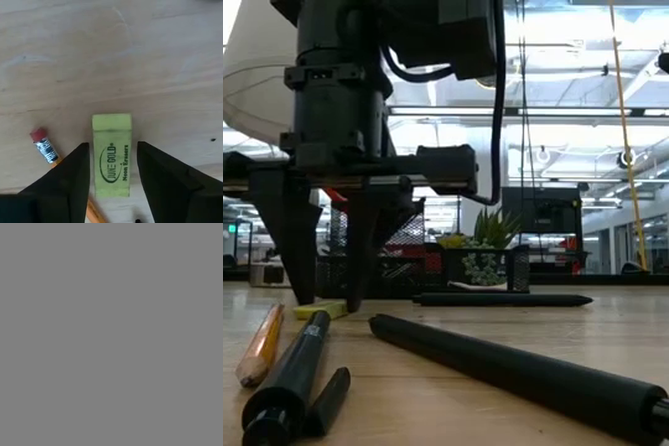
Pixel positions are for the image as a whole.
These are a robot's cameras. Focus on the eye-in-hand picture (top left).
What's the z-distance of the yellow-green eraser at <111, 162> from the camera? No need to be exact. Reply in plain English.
The image puts the yellow-green eraser at <111, 162> at a depth of 4 inches.
